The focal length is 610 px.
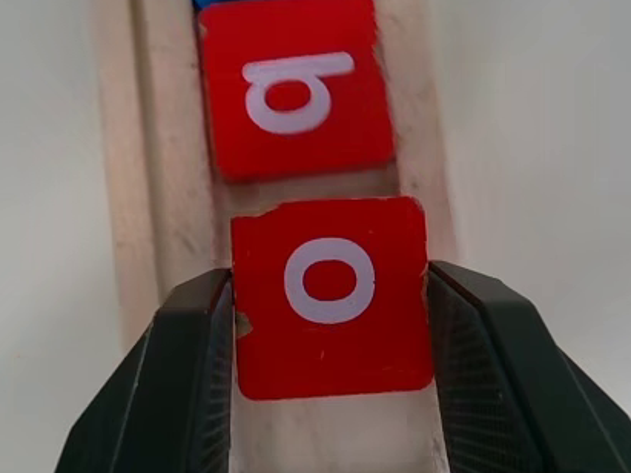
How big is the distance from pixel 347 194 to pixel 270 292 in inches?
1.03

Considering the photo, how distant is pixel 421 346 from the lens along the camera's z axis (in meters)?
0.096

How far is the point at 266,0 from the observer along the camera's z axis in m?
0.107

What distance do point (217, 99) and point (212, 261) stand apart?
29 mm

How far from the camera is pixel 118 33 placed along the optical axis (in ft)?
0.365

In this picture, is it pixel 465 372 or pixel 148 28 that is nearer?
pixel 465 372

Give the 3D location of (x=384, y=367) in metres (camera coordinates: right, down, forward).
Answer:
(0.011, 0.021, 0.096)

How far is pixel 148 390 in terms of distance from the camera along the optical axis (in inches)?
2.59

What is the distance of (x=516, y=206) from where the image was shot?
0.396ft

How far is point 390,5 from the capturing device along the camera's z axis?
0.113 metres

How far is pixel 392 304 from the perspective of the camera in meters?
0.096

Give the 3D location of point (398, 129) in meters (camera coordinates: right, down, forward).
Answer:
(0.015, -0.020, 0.111)

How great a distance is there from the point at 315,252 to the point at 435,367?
2.6cm

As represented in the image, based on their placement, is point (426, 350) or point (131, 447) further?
point (426, 350)

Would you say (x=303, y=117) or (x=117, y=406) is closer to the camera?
(x=117, y=406)

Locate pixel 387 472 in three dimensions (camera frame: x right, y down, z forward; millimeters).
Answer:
(13, 42, 108)

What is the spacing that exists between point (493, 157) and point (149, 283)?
0.232 ft

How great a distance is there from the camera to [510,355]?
0.224ft

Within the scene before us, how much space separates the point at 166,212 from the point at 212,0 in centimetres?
3.9

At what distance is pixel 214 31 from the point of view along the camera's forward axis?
10.7cm

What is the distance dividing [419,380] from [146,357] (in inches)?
1.79
